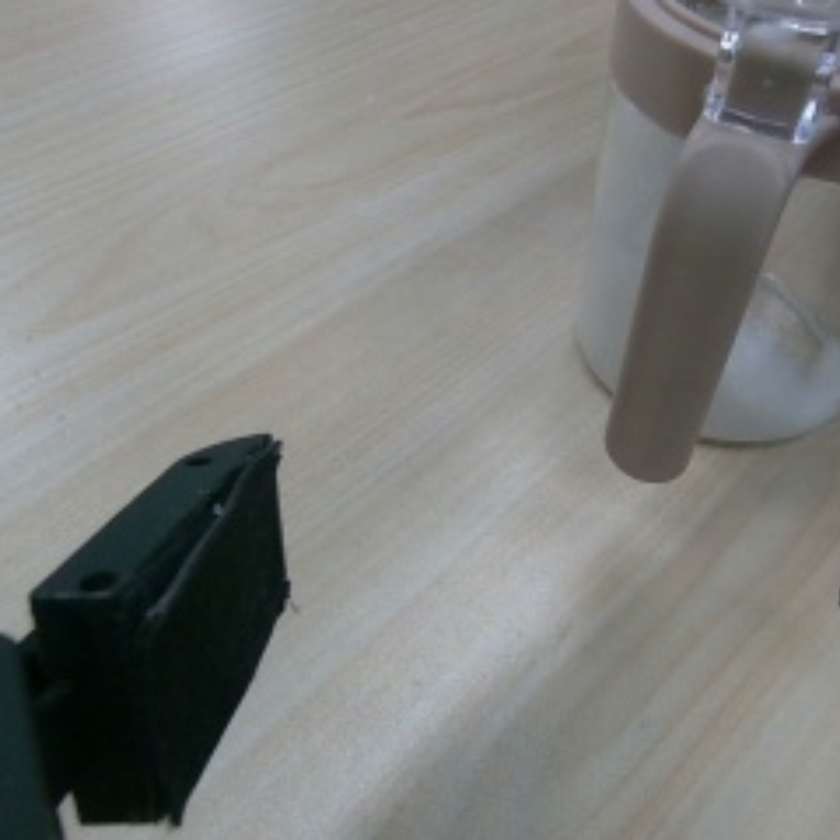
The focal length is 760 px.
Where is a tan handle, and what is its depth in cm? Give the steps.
Pixel: (736, 169)
Edge pixels: (646, 280), (740, 317)
Size in pixels = √((740 − 646)² + (317 − 280)²) = 101 px
True size ≈ 1.6 cm
Depth = focal length × true size / size in pixels = 760 × 1.6 / 101 = 12.0 cm
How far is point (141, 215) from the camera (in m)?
0.242
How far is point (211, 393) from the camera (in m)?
0.194
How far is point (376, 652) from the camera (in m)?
0.150
